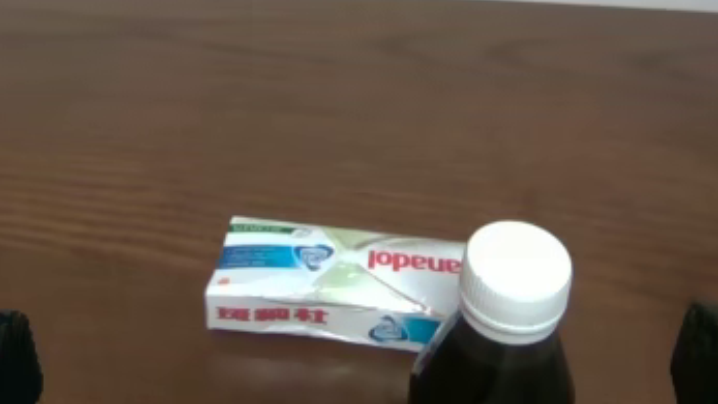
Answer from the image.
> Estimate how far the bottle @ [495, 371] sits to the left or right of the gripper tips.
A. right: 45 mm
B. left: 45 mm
A
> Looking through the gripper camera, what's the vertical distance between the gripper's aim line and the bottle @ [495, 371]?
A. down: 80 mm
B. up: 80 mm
A
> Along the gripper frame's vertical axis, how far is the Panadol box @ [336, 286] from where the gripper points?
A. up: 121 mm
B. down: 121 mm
B
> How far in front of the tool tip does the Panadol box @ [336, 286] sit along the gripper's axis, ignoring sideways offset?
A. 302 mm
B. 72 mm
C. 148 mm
C
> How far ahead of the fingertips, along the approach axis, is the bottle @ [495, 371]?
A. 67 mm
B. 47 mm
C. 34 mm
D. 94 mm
A
